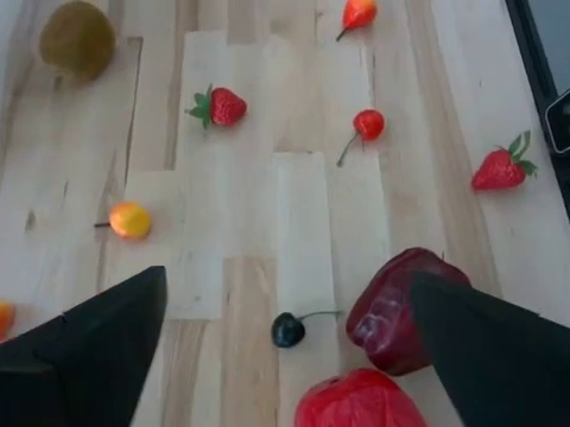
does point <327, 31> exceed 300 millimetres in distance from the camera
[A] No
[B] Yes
[B] Yes
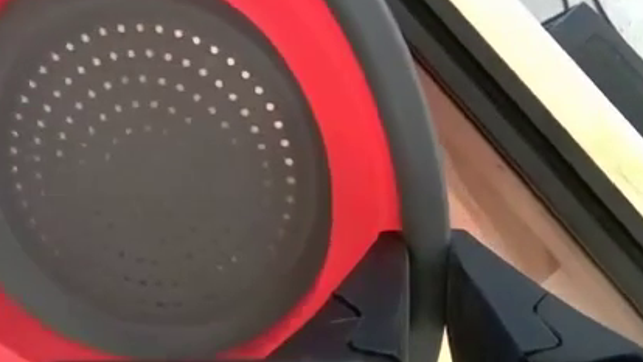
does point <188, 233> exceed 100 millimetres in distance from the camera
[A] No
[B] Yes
[B] Yes
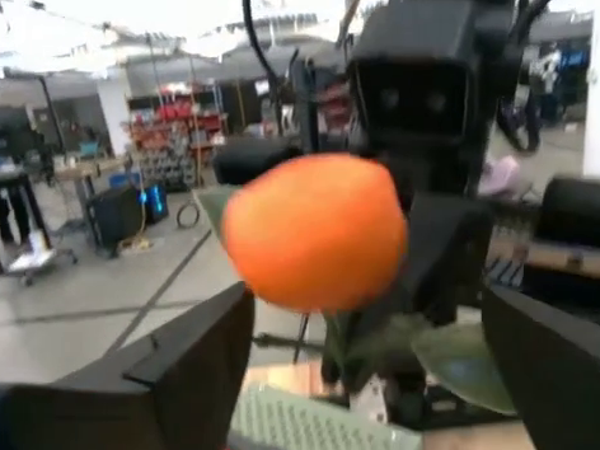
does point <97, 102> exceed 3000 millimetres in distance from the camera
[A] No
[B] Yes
[B] Yes
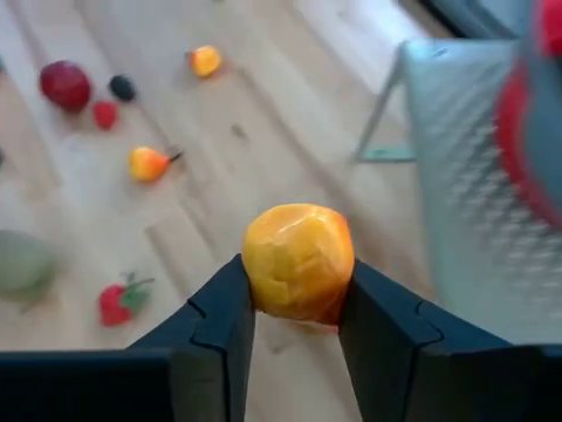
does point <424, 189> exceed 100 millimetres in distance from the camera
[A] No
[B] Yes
[B] Yes
